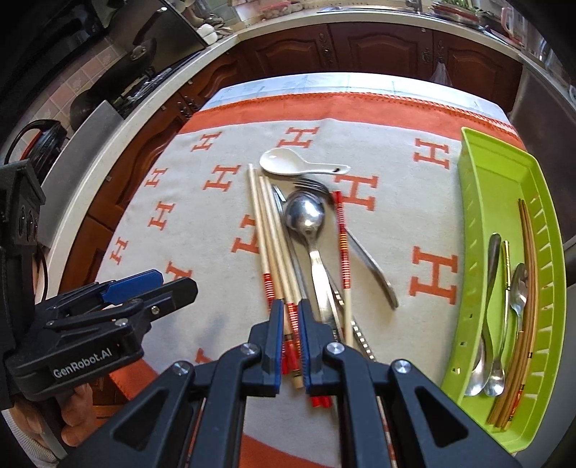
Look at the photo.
Looking at this photo, what's the depth of pixel (416,97)? No need to be exact.
approximately 10 inches
So how far away from us is pixel (263,168) in this picture? No need to be exact.
approximately 10 inches
Roughly how much farther back than pixel (313,413) is pixel (246,121)? No need to be exact.
approximately 7 inches
What's the depth of pixel (261,152) in this frame? No need to be exact.
approximately 11 inches
Is pixel (197,100) less than 10 inches away from where the picture was taken? True or false?
false
How far would I have to move to get from pixel (214,180) to pixel (246,121) in a straight line? No need to be exact.
approximately 5 inches
I'd like to know the distance between pixel (263,168) and pixel (313,413). No need to be exact.
approximately 10 inches
